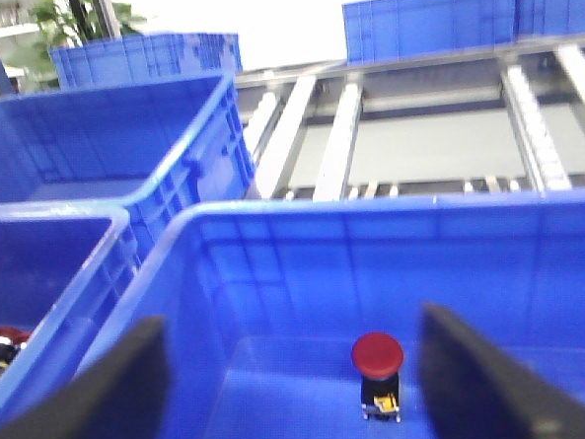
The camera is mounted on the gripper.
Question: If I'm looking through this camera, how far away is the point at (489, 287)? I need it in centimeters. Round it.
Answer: About 38 centimeters.

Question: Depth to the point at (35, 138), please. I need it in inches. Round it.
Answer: About 31 inches.

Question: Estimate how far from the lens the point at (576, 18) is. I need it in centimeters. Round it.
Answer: About 128 centimeters.

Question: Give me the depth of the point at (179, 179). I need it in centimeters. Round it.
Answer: About 50 centimeters.

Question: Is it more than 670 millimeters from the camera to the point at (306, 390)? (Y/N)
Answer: N.

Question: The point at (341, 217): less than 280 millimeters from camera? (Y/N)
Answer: N.

